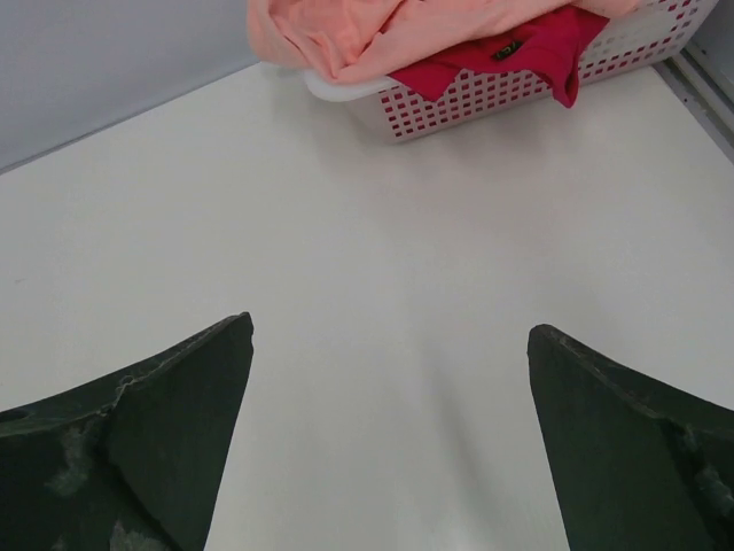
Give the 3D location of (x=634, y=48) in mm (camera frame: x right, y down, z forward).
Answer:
(217, -184, 386)

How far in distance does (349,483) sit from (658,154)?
0.34 m

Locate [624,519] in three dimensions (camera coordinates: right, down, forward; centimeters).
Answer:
(4.5, 4.3, 8.4)

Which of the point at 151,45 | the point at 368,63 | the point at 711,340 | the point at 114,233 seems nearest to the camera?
the point at 711,340

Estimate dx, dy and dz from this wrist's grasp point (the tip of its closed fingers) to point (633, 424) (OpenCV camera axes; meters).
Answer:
(0.039, 0.008, -0.068)

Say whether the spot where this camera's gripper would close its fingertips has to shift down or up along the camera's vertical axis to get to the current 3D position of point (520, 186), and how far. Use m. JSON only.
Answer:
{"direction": "up", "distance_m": 0.091}

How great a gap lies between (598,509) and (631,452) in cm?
2.1

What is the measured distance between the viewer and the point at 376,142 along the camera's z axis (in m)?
0.47

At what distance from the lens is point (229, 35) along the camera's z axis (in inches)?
22.67

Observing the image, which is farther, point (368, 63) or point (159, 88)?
point (159, 88)

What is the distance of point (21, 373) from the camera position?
1.544ft

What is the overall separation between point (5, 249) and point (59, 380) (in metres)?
0.20

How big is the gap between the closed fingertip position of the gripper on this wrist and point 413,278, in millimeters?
246

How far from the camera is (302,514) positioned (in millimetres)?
339

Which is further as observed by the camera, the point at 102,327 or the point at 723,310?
the point at 102,327

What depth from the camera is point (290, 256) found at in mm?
438

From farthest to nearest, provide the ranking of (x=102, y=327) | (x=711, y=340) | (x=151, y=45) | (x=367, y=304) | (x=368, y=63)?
(x=151, y=45) → (x=102, y=327) → (x=367, y=304) → (x=368, y=63) → (x=711, y=340)

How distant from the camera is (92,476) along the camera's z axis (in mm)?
75

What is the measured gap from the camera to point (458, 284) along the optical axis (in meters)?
0.38

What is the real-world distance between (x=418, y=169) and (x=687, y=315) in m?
0.24

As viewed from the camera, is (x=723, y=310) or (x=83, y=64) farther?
(x=83, y=64)

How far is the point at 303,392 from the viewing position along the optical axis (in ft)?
1.24

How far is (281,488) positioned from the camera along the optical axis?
35.1cm

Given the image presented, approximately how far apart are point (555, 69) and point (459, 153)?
0.14 meters

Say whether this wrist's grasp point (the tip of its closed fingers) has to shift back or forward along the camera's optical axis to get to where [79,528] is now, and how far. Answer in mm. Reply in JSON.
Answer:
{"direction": "back", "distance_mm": 77}

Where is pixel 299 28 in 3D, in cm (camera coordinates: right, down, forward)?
(-5.1, -19.0, 38.3)
